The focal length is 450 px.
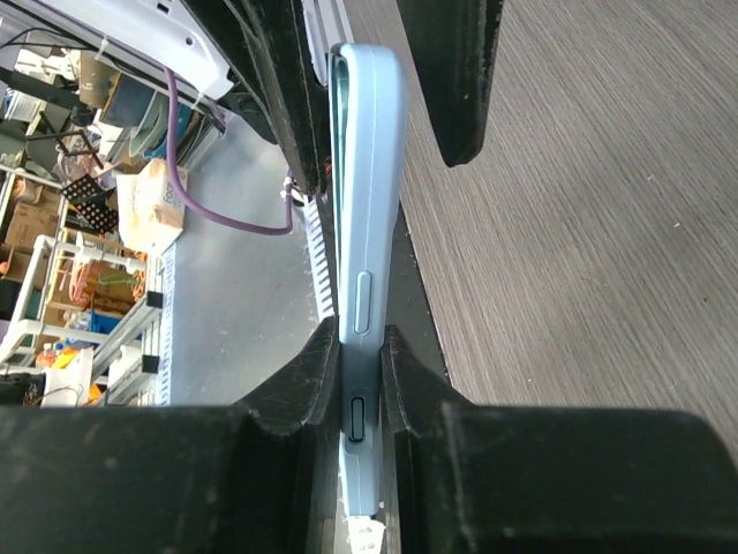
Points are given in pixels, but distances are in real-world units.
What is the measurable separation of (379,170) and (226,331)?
0.528 m

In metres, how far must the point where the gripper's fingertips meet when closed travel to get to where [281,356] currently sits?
0.355

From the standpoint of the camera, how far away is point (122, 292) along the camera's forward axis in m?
2.713

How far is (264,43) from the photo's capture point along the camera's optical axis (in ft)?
0.319

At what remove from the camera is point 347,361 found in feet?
0.386

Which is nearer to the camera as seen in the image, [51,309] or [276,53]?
[276,53]

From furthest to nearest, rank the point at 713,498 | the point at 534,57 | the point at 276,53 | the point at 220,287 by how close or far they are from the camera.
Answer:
the point at 220,287
the point at 534,57
the point at 276,53
the point at 713,498

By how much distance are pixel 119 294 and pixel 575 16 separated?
2901 millimetres

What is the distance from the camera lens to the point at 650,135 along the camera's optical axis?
0.274 m

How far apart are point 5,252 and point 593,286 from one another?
12.359 ft

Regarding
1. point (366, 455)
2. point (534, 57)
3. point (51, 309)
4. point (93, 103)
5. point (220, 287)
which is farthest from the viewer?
point (51, 309)

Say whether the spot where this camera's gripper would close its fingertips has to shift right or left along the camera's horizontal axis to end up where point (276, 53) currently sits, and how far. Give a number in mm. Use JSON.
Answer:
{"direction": "left", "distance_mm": 18}

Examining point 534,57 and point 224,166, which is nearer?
point 534,57

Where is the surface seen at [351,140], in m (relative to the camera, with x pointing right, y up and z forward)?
(-0.004, 0.029, 0.097)

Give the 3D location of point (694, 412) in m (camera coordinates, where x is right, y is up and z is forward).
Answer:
(0.164, -0.069, 0.226)

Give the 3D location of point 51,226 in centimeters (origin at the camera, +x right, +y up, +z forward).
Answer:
(-232.9, 36.2, 325.8)

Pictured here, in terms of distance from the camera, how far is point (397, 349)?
0.112 m

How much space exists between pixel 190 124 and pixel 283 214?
394 mm

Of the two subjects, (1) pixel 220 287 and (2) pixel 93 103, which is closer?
(1) pixel 220 287

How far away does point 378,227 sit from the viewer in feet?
0.345

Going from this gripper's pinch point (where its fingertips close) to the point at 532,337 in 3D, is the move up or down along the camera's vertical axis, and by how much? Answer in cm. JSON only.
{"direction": "down", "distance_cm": 2.2}

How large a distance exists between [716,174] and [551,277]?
10.4cm

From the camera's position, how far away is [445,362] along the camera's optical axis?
33.9cm

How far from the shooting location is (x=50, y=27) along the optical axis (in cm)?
57.1

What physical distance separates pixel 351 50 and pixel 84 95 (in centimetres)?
83.8

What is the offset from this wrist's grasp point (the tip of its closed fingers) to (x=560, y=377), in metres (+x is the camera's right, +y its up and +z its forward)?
(0.120, -0.044, 0.127)

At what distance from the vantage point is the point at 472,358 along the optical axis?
32.5cm
